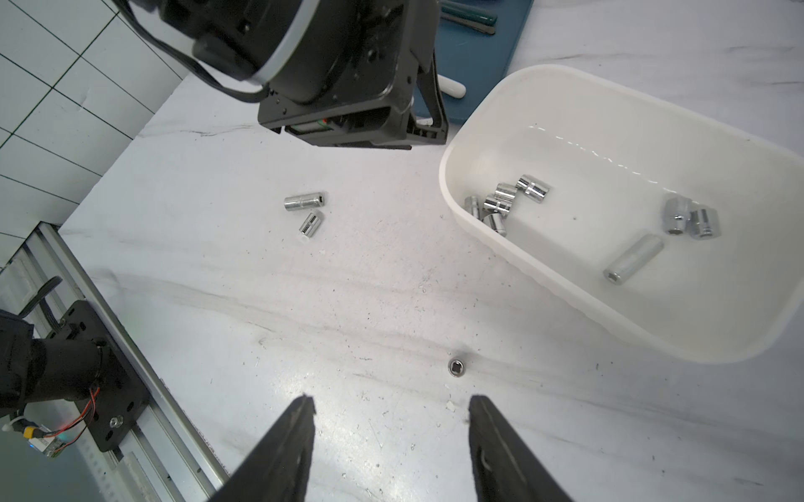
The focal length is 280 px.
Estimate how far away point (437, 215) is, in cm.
31.5
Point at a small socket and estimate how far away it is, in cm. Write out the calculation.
Position in the image: (534, 189)
Edges: (519, 179), (545, 195)
Apparent span = √((545 − 519)² + (195 − 179)²) = 31 px
Real span ≈ 3.1 cm
Depth = focal length × real span ÷ apparent span = 280 × 3.1 ÷ 31 = 28.0 cm
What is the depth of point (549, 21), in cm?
35.9
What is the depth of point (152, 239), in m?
0.41
